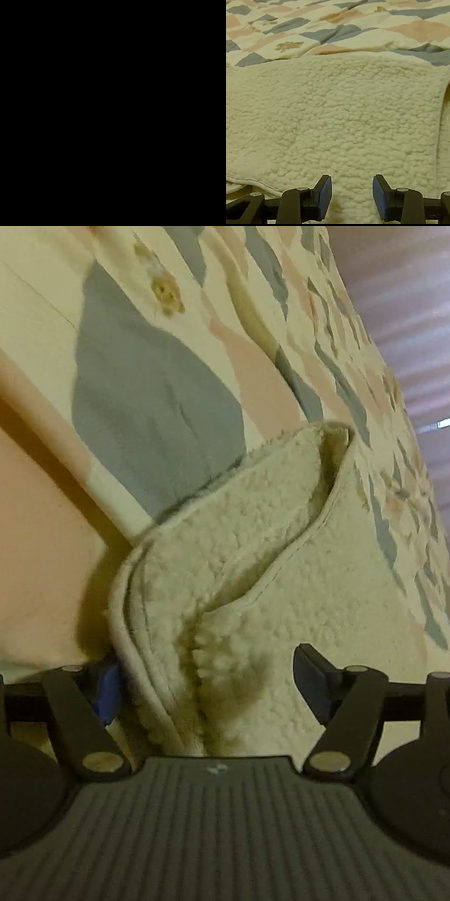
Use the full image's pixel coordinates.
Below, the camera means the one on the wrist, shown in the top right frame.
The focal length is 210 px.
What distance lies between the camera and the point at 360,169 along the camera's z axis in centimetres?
20.8

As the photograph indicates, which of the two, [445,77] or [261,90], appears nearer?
[445,77]

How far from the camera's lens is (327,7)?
75.2cm

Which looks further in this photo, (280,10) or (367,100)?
(280,10)

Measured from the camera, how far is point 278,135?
0.263m

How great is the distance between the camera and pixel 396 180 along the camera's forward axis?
19.2 centimetres

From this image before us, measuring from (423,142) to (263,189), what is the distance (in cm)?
18.0

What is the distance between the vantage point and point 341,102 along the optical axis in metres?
0.285

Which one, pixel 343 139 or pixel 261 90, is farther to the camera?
pixel 261 90

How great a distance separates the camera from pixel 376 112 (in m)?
0.261

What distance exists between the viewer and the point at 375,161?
0.213 metres

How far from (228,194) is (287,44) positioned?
17.49 inches

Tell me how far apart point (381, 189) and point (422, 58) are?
1.184ft

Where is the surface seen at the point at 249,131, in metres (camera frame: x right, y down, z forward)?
(-0.127, 0.025, 0.286)

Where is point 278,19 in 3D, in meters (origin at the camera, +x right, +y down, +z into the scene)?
(-0.254, -0.392, 0.818)

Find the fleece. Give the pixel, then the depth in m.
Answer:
(323, 115), 0.277 m

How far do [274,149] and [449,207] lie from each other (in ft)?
0.700

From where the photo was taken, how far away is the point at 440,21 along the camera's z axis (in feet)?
1.710
